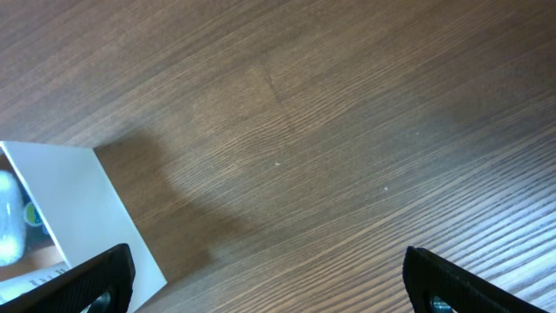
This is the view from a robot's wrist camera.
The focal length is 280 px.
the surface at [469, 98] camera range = 29.8cm.
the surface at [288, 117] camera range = 31.6cm.
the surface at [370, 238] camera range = 30.2cm.
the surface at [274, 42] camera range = 32.2cm.
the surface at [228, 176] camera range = 32.0cm.
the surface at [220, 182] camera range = 32.1cm.
